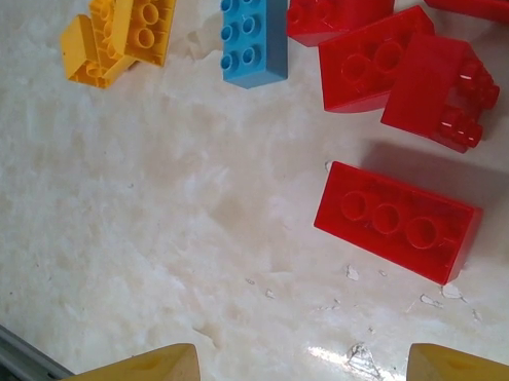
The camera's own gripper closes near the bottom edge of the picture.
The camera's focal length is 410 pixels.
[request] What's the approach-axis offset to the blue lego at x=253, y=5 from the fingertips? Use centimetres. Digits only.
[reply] 17.0
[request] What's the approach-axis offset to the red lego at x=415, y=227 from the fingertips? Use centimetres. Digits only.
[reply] 7.3
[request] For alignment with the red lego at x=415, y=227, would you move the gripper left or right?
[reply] right
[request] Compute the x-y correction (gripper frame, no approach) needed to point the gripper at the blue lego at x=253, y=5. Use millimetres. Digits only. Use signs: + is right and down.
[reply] [-25, -78]
